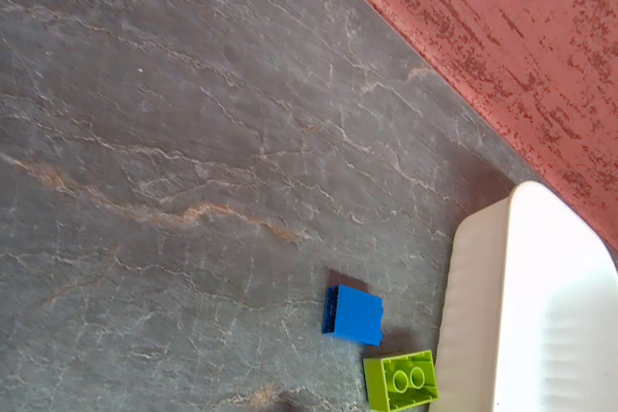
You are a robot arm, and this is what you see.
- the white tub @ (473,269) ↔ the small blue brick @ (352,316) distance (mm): 114
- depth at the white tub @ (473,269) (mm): 296
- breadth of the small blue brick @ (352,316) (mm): 41
